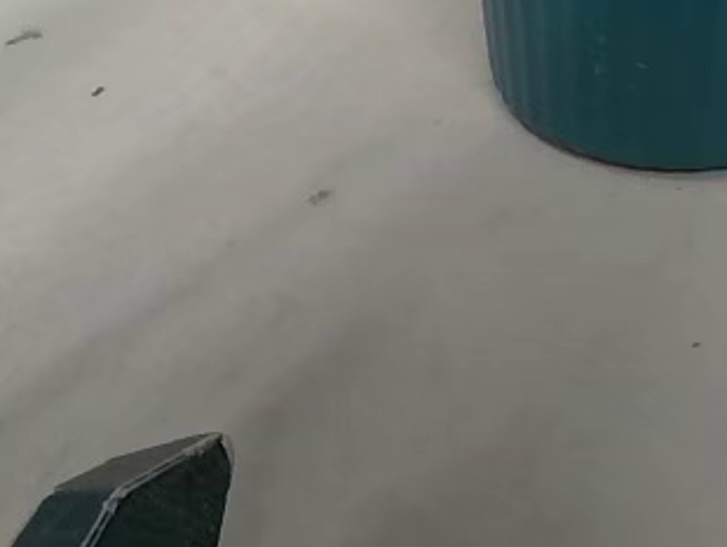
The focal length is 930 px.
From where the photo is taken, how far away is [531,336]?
134mm

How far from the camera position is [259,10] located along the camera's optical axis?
0.218m

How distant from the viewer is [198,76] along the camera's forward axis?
202mm

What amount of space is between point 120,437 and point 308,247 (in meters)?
0.044

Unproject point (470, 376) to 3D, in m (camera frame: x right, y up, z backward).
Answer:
(0.015, -0.015, -0.131)

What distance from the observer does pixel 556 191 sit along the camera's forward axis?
0.156 metres

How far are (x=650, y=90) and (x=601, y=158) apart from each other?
0.054 feet

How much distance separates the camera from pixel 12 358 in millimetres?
150

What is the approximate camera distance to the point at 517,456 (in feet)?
0.392

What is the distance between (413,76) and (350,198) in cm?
3.8

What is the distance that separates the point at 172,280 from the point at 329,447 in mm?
47

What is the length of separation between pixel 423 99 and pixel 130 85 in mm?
64

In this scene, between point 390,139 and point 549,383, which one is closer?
point 549,383

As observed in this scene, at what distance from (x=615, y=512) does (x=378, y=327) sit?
4.7 centimetres

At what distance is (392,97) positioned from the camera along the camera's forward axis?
0.606ft

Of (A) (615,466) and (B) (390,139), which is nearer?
(A) (615,466)

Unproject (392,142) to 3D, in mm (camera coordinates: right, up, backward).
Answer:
(6, 24, -174)

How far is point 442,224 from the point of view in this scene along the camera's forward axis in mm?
155

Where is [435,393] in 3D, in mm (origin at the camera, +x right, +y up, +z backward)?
(10, -17, -130)

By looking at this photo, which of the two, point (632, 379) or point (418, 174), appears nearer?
point (632, 379)

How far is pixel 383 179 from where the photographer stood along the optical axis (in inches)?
6.56
